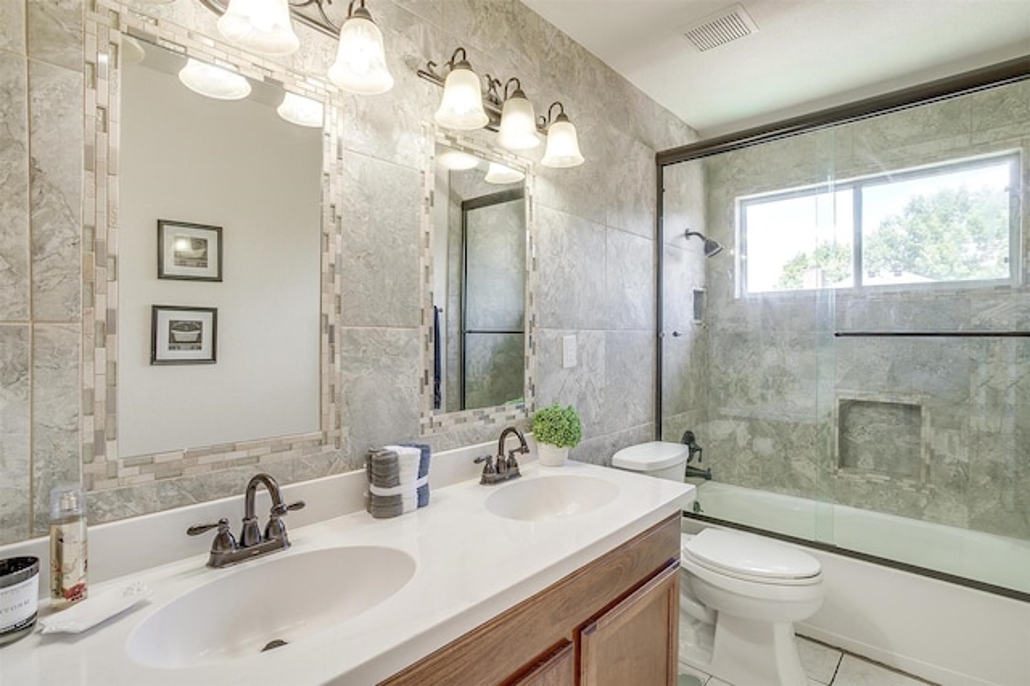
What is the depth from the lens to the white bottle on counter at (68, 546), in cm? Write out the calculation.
Edges: (68, 484), (68, 606)
Actual size across the view ≈ 19.1 cm
Size in pixels = 606 - 484 = 122 px
Focal length ≈ 490 px
Distance from the camera = focal length × actual size / size in pixels = 490 × 19.1 / 122 = 76.7 cm
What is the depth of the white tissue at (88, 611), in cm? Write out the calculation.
Edges: (42, 634), (147, 585)
Actual size across the view ≈ 17.2 cm
Size in pixels = √((147 - 42)² + (634 - 585)²) = 116 px
Distance from the camera = focal length × actual size / size in pixels = 490 × 17.2 / 116 = 72.7 cm
